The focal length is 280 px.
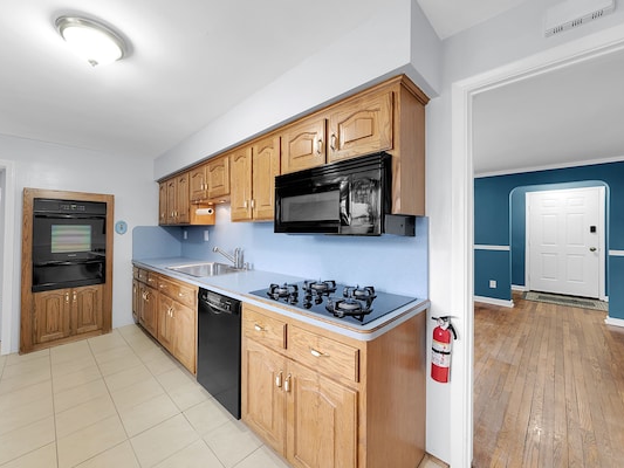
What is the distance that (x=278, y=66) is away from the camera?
187 centimetres

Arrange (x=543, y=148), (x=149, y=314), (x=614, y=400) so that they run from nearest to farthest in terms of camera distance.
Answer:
(x=614, y=400) → (x=149, y=314) → (x=543, y=148)

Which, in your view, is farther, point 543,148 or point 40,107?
point 543,148

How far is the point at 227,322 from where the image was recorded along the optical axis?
6.34 feet

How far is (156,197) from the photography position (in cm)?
409

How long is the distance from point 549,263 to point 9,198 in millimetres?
8757

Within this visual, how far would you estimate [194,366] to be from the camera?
2351 mm

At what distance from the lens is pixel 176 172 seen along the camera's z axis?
11.6 feet

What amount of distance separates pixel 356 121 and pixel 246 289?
1.30m

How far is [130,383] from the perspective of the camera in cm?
239

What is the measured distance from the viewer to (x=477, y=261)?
550 centimetres

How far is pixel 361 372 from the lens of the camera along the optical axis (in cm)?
122

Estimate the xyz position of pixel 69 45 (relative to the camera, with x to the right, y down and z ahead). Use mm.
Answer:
(-1426, -1111, 1590)

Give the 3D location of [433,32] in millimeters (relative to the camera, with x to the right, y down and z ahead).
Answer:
(671, -1122, 1580)

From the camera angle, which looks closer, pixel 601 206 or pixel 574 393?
pixel 574 393

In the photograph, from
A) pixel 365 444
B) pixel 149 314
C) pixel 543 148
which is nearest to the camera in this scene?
pixel 365 444

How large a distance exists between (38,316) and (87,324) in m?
0.48

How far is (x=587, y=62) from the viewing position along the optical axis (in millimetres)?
1299

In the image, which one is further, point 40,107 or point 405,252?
point 40,107

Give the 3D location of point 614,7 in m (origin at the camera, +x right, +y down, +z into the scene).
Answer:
(1.23, -0.93, 1.19)

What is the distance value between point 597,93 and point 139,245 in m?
5.17

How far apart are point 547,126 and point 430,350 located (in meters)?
2.93

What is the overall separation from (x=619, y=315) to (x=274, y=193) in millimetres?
5197
